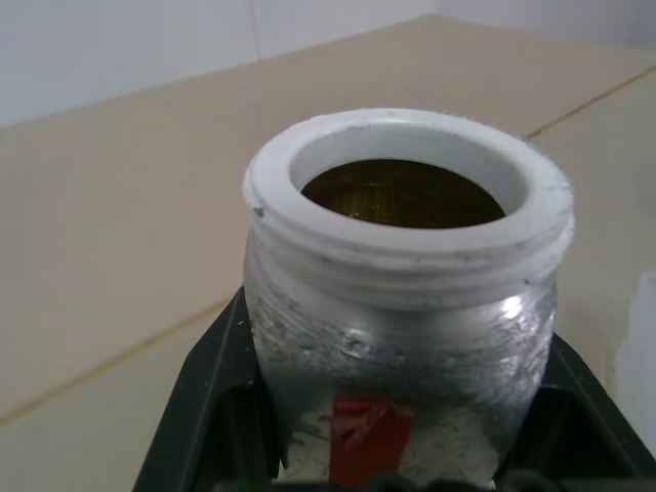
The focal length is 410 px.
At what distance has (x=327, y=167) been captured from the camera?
65mm

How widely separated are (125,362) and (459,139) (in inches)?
7.03

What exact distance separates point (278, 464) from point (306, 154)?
0.170ft

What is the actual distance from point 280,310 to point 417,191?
0.105 feet

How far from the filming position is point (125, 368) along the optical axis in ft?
0.592

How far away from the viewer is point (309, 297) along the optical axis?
2.07 inches

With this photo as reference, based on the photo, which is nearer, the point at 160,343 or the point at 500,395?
the point at 500,395

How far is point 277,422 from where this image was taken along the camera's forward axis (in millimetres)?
64

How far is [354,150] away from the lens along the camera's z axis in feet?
0.212

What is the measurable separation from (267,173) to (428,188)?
29mm

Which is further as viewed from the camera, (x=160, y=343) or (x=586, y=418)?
(x=160, y=343)

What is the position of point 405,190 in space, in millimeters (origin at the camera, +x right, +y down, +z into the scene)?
(13, -10, 70)

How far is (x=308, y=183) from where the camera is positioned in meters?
0.064

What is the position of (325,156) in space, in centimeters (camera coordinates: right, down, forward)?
(0.0, -1.4, 6.3)

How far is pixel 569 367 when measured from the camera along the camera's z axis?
0.209ft

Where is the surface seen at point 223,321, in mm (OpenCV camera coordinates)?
(-18, 13, 72)

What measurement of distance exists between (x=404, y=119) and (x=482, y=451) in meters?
0.053

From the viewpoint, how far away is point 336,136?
0.204 feet

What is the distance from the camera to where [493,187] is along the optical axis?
6.3 cm

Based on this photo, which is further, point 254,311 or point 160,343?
point 160,343
